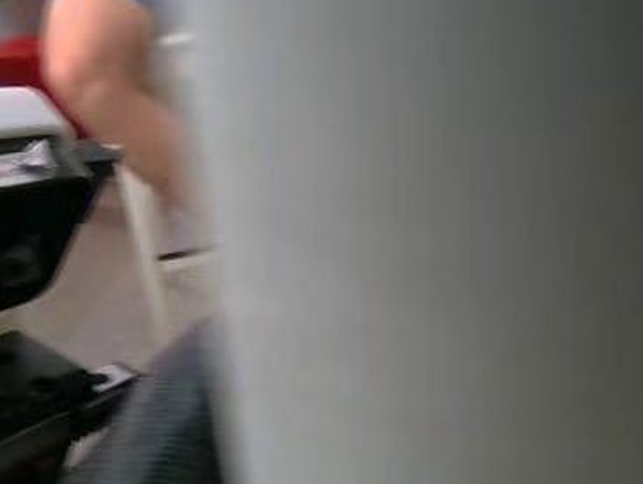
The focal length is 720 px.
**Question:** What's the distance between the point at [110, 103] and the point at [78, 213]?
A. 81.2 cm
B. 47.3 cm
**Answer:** A. 81.2 cm

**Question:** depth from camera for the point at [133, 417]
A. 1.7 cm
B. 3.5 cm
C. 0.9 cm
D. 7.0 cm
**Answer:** D. 7.0 cm

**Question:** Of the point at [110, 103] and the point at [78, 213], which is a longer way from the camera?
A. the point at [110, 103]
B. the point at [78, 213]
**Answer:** A. the point at [110, 103]

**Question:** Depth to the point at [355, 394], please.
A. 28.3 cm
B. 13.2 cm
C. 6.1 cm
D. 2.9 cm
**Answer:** C. 6.1 cm

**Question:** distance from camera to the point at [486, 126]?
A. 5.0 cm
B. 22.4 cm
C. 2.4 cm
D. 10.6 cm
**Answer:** A. 5.0 cm

